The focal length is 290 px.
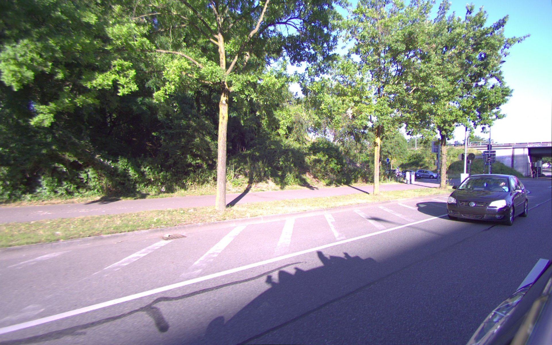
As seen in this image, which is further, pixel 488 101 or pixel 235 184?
pixel 488 101

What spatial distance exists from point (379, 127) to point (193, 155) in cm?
1022

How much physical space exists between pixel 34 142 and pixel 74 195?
91.7 inches

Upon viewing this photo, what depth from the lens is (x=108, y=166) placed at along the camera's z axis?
12.2 metres

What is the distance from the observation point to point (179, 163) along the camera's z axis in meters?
14.3

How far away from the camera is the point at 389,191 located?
17.9 meters

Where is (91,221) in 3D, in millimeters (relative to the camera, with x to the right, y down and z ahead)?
(-4617, 1286, 7303)

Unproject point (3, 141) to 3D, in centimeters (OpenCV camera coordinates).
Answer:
(-1053, -103, 1119)

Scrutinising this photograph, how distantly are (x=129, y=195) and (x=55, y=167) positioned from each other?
2860 mm

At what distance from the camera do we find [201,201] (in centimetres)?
1145

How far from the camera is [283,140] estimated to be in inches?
982

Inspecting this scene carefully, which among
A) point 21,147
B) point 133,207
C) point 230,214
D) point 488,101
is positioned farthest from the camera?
point 488,101

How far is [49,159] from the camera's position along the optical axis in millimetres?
10575

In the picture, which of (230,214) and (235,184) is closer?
(230,214)

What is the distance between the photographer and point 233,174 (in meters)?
17.9

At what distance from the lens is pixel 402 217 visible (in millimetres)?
9188

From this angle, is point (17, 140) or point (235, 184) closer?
point (17, 140)

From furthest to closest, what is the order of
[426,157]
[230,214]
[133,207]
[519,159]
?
[426,157] > [519,159] > [133,207] > [230,214]

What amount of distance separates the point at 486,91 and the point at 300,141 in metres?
15.0

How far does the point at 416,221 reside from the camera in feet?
27.5

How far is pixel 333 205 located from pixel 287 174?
27.0 feet

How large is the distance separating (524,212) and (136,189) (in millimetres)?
15143

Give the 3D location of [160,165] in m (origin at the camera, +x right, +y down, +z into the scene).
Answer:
(-5.82, -0.21, 14.88)
